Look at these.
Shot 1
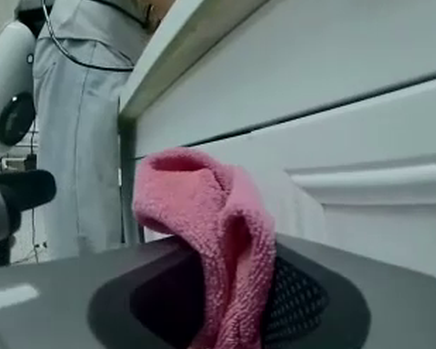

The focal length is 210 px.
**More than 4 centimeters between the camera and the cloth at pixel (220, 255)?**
yes

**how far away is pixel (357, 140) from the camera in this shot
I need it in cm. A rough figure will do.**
9 centimeters

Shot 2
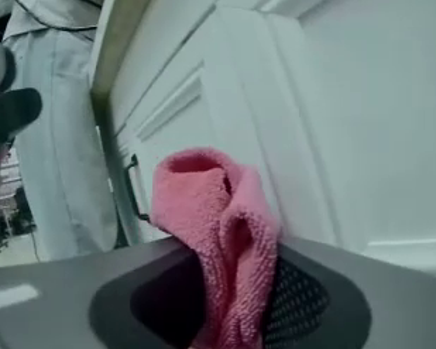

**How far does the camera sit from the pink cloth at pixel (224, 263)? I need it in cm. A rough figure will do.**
9 centimeters

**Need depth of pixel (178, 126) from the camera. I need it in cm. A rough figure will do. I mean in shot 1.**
26 centimeters

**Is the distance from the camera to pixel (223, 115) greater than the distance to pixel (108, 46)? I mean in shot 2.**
no

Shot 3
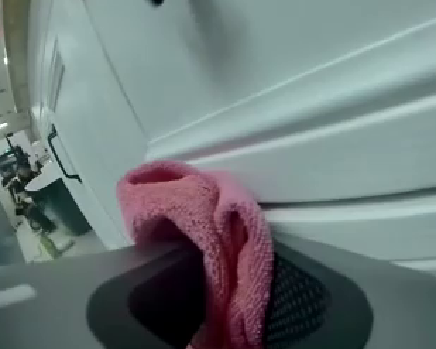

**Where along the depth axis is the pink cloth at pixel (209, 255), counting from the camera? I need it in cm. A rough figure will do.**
9 centimeters

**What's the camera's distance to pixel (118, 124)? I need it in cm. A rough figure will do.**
16 centimeters

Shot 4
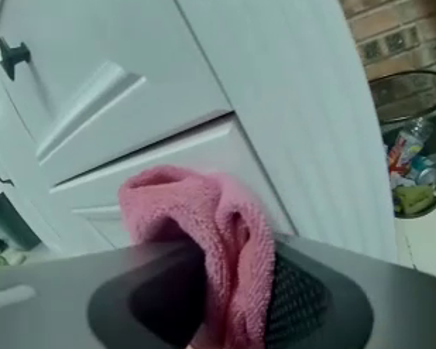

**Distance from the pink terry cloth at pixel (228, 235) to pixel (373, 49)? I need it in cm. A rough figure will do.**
54 centimeters

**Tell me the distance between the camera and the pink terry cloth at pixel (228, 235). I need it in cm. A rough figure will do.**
10 centimeters

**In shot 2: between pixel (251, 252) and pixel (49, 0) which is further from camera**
pixel (49, 0)

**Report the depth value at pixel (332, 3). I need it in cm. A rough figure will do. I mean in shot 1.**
8 centimeters

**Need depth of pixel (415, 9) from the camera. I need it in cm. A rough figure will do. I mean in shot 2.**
5 centimeters

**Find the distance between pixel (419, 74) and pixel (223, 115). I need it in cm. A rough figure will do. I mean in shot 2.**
12 centimeters

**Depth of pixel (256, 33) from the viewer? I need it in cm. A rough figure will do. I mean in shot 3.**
6 centimeters

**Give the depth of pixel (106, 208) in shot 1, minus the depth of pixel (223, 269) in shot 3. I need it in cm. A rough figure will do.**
36 centimeters

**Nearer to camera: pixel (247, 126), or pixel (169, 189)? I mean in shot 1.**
pixel (169, 189)

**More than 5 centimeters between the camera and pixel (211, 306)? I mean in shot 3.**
yes

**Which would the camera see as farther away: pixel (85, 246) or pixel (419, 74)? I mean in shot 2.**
pixel (85, 246)

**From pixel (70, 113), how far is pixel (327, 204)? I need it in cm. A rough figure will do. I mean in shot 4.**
17 centimeters

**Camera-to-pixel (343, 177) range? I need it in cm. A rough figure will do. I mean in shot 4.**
8 centimeters

